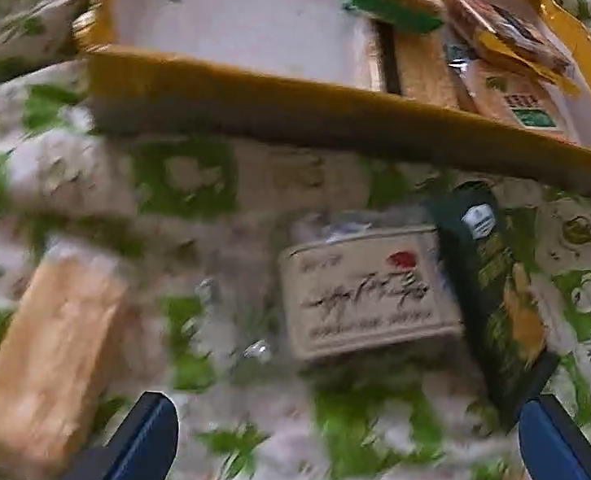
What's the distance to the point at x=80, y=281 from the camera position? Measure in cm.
Somewhere near 16.1 centimeters.
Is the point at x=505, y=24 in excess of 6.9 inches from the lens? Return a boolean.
true
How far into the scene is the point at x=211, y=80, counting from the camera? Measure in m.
Approximately 0.171 meters.
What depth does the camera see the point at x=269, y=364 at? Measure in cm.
Approximately 17.1 centimeters.
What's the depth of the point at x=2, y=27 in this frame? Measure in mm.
The depth is 205 millimeters.
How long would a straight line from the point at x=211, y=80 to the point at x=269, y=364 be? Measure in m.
Best guess: 0.103 meters.
